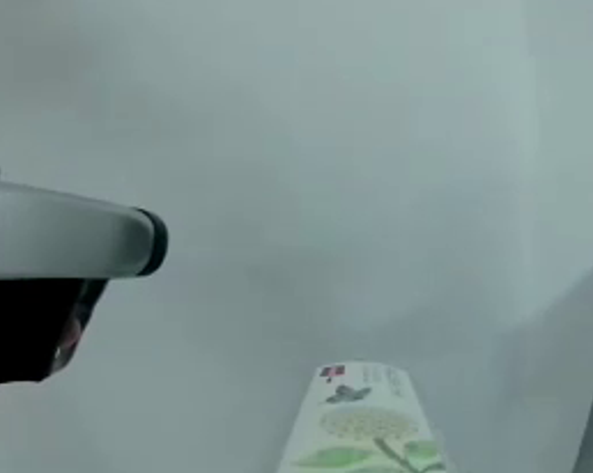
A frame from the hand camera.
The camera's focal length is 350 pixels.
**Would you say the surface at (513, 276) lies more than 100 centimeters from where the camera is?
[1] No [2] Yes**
[1] No

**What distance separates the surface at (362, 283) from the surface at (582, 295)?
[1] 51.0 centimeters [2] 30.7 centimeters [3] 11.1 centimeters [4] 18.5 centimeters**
[2] 30.7 centimeters

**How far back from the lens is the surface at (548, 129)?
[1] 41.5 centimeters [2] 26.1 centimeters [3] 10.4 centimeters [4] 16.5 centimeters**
[1] 41.5 centimeters

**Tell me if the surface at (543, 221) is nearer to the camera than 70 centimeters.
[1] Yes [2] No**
[1] Yes

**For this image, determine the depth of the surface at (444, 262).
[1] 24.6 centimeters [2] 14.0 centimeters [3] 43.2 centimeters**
[3] 43.2 centimeters

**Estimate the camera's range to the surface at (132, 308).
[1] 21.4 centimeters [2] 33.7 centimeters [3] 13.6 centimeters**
[2] 33.7 centimeters

